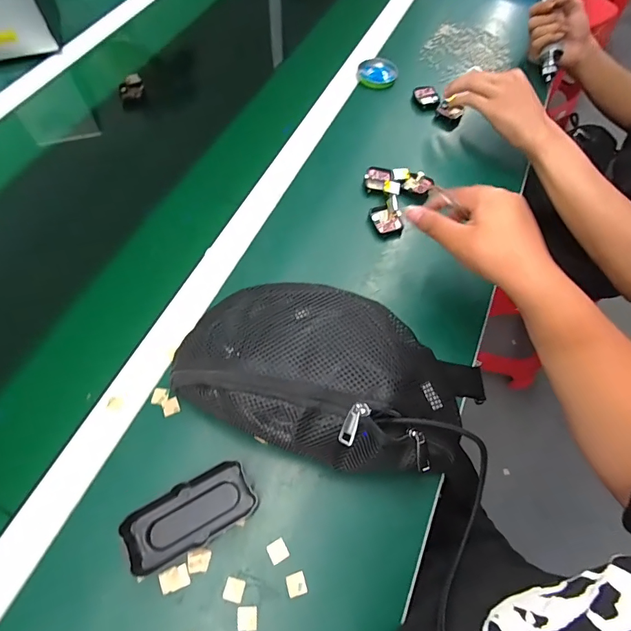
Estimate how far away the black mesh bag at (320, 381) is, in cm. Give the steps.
Edges: (186, 335), (456, 455)
Real size: about 27.6 cm
Apparent size = sqrt((456 - 186)^2 + (455 - 335)^2) = 295 px
Focal length: about 390 px
Distance = focal length * real size / apparent size = 390 * 27.6 / 295 = 36.5 cm
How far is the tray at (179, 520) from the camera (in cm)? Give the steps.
Edges: (128, 555), (247, 482)
Real size: about 12.3 cm
Apparent size = sqrt((247 - 128)^2 + (555 - 482)^2) = 140 px
Distance = focal length * real size / apparent size = 390 * 12.3 / 140 = 34.3 cm
